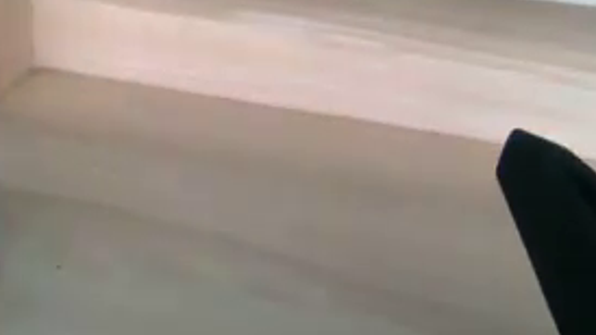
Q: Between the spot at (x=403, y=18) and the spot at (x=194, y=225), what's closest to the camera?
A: spot at (x=194, y=225)
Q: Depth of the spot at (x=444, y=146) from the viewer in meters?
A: 0.68
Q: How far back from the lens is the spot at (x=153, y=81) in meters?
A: 0.71
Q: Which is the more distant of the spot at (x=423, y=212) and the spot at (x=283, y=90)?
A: spot at (x=283, y=90)
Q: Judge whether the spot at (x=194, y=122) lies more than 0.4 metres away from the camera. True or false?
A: true
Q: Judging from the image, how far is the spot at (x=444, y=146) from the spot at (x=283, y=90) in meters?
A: 0.16
